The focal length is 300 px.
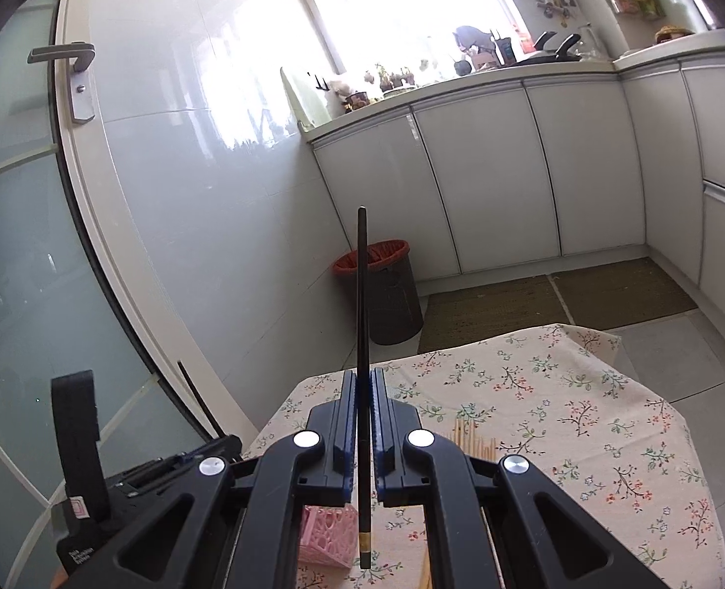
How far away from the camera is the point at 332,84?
1320 mm

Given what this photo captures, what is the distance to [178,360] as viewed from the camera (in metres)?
0.373

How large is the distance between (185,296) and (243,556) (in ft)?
1.927

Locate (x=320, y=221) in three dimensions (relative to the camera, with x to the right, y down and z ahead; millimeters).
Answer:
(-146, -257, 1046)

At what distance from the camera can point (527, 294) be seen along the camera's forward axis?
97.5cm

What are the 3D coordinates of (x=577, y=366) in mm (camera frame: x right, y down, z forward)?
(286, 92, 323)

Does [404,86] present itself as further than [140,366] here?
Yes

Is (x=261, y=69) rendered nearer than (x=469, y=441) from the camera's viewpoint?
No

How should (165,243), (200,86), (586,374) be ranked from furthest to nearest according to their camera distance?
1. (200,86)
2. (165,243)
3. (586,374)

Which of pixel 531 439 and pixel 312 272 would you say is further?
pixel 312 272

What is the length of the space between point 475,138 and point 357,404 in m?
1.015

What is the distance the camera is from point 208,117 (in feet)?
2.010

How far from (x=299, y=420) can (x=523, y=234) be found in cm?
95.1

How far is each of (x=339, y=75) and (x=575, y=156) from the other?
4.138 feet

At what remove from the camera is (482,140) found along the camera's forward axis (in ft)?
2.827

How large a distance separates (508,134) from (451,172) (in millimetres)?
247

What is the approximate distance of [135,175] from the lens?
1.424 feet

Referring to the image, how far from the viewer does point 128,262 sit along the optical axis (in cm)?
32.2

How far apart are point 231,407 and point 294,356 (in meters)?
0.354

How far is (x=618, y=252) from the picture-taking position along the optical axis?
85.9cm

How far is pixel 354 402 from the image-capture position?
100mm

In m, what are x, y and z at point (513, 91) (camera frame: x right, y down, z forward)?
(0.489, -0.668, 0.740)

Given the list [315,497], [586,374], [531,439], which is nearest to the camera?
[315,497]
